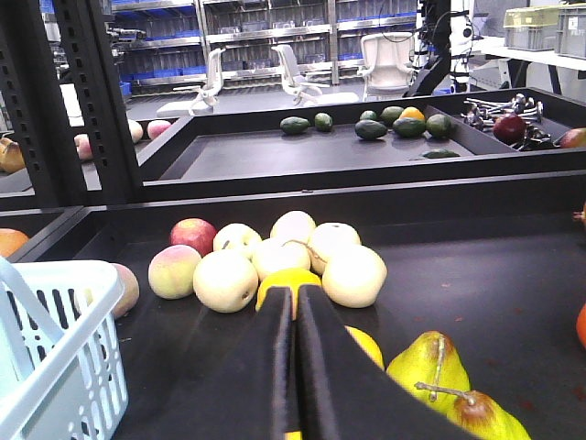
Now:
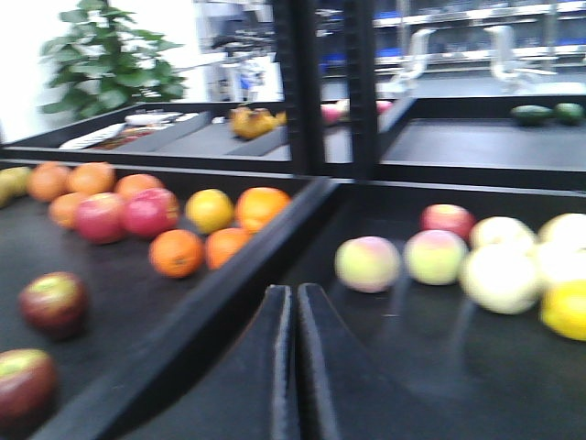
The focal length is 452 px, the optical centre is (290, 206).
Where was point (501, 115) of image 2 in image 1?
[275, 126]
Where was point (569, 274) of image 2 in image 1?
[277, 266]
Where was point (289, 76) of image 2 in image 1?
[15, 105]
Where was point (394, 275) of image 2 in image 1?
[135, 297]
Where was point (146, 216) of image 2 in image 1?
out of view
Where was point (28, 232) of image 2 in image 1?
out of view
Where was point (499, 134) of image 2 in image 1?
[267, 144]
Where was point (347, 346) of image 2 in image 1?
on the gripper
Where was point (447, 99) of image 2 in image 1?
[223, 115]
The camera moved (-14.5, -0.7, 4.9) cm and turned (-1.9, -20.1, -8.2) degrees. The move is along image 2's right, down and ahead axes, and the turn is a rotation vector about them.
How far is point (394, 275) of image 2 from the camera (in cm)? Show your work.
Match in image 1: (135, 297)
Lens distortion: small
Corrected for the turn = (135, 297) rotated by (1.9, 20.1, 8.2) degrees = (290, 266)
Disparity in x = 290 - 394 = -104 px
Pixels from centre = 290 - 290 = 0 px
Depth = (focal length * move right - pixels from centre * move ahead) / disparity = (452 * (-14.5) - 0 * 4.9) / (-104) = (-6554 - 0) / (-104) = -6554 / (-104) = 63.0 cm
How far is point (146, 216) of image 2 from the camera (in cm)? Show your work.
Match in image 1: out of view, so can't triangulate
Depth by eye ~ 81.2 cm
